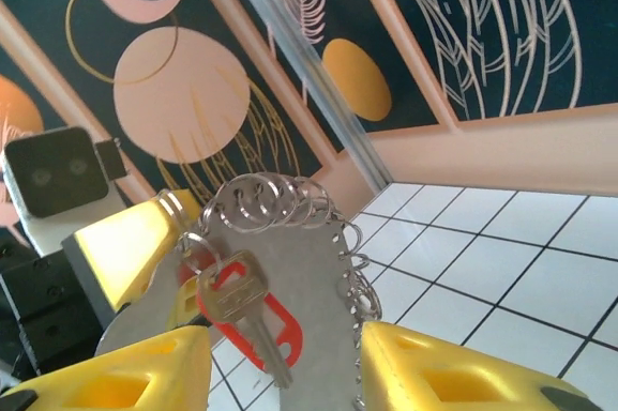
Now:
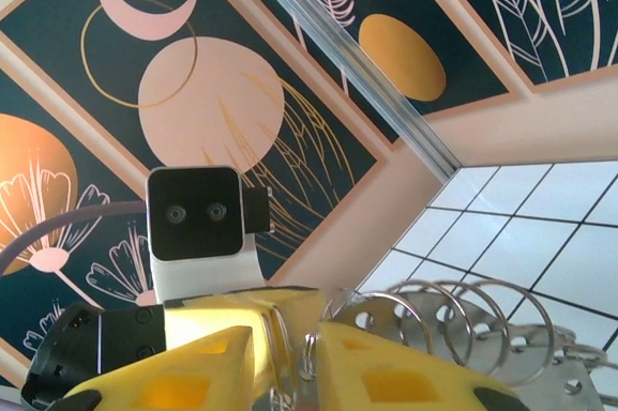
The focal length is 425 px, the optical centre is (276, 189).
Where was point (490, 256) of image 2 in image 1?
[407, 255]
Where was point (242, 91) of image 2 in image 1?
[213, 84]
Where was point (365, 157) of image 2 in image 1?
[313, 162]
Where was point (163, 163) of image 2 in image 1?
[128, 137]
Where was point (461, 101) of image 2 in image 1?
[400, 125]
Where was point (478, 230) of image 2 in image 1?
[400, 234]
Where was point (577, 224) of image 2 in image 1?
[475, 235]
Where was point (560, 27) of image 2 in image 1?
[482, 79]
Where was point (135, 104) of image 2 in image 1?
[111, 79]
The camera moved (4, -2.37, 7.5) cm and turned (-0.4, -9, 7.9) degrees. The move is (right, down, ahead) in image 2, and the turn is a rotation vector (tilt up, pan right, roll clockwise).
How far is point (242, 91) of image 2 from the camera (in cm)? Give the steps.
In image 1: (213, 84)
Lens distortion: small
With the camera's turn undone = (213, 84) rotated by (0.4, 9, -7.9) degrees = (266, 87)
Parallax in x = 266 - 242 = 24 px
Pixels from centre = 266 - 276 = -10 px
Depth = (focal length × move right - pixels from centre × move ahead) / parallax = (425 × 4 - (-10) × 7.5) / 24 = (1700 - (-75)) / 24 = 1775 / 24 = 74.0 cm
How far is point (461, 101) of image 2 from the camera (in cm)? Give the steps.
In image 1: (400, 125)
Lens distortion: small
With the camera's turn undone = (400, 125) rotated by (0.4, 9, -7.9) degrees = (465, 96)
Parallax in y = 96 - 101 = -5 px, too small to triangulate
Depth ≈ 67.1 cm
